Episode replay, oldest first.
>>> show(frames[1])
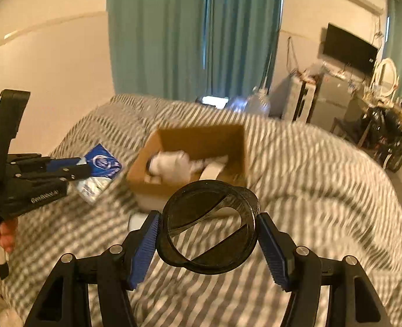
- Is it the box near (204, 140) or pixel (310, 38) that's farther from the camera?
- It would be pixel (310, 38).
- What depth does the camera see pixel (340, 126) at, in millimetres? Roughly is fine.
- Close to 1151 mm.
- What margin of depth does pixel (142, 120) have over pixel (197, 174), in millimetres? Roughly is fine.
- The gap is 182 mm.
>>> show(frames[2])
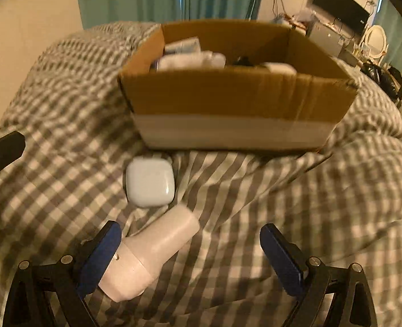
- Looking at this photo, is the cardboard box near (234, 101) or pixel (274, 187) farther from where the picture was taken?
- It would be pixel (274, 187).
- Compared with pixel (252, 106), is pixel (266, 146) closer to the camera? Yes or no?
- no
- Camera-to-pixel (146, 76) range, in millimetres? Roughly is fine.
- It's roughly 107 mm from the lens.
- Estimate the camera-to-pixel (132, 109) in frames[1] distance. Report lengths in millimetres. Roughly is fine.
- Approximately 678 mm.
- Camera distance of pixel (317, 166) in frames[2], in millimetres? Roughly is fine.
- Around 144 mm.
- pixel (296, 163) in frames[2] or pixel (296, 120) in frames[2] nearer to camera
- Should be pixel (296, 120) in frames[2].
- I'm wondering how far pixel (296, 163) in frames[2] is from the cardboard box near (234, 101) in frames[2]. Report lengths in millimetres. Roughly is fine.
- I get 86 mm.
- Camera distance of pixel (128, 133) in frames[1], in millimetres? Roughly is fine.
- Looks like 528 mm.
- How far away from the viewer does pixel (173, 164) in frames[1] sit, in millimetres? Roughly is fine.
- 384 mm from the camera.
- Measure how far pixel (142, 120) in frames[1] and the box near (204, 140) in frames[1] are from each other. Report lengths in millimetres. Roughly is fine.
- Straight line: 283 mm.
